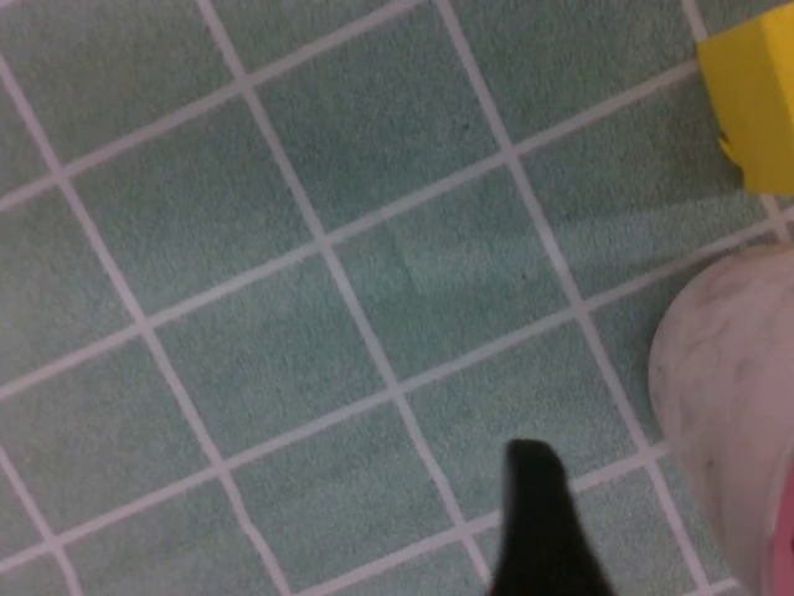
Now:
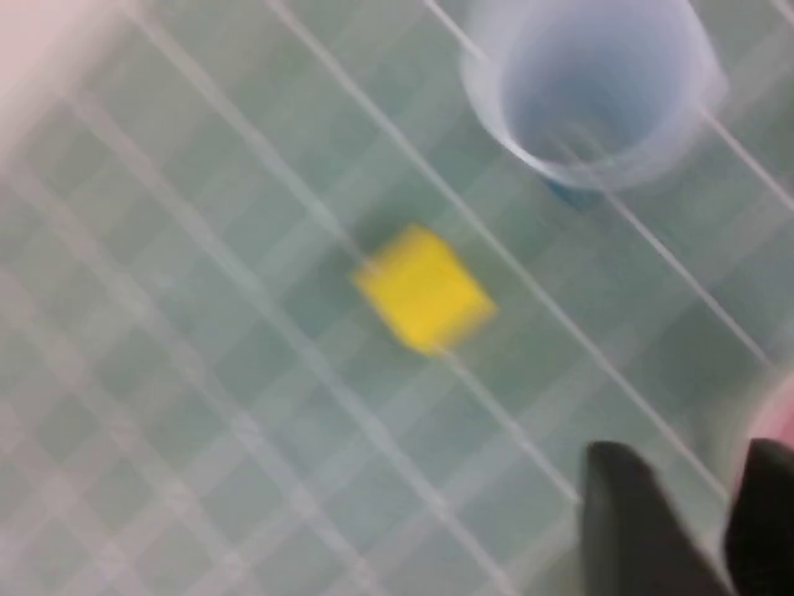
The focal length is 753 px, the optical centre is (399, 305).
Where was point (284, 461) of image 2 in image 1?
[336, 286]
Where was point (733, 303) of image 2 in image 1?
out of view
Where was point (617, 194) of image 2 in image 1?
out of view
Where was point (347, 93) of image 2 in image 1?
out of view
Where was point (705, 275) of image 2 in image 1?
out of view
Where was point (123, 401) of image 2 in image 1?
[41, 103]
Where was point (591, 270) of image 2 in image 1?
out of view
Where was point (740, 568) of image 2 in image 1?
on the gripper
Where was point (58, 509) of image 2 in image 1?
out of view
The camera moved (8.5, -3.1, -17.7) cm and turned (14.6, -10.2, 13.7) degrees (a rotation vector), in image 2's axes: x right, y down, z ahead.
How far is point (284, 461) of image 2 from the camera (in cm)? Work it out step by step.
In image 1: (336, 286)
Lens distortion: small
With the camera's turn undone = (336, 286) rotated by (-14.6, 10.2, -13.7) degrees = (491, 479)
Shift in x = 491 - 284 = 207 px
Pixels from centre = 491 - 399 = 92 px
Depth = (focal length * move right - pixels from centre * move ahead) / shift = (753 * 8.5 - 92 * (-17.7)) / 207 = (6400.5 - (-1628.4)) / 207 = 8028.9 / 207 = 38.8 cm
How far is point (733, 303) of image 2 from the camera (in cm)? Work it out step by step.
In image 1: out of view, so can't triangulate
Depth by eye: about 34.6 cm
